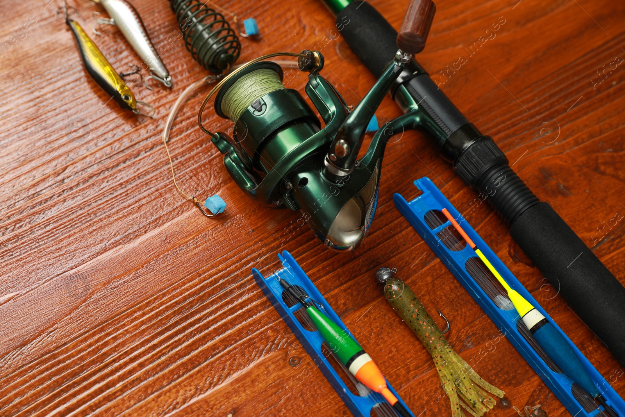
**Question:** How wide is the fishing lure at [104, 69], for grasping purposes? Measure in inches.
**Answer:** 0.6

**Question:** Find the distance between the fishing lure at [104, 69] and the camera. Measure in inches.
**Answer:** 17.8

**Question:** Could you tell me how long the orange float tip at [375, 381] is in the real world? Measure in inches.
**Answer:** 1.1

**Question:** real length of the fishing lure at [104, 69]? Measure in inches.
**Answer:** 3.6

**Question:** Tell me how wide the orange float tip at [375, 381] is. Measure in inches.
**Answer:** 0.4

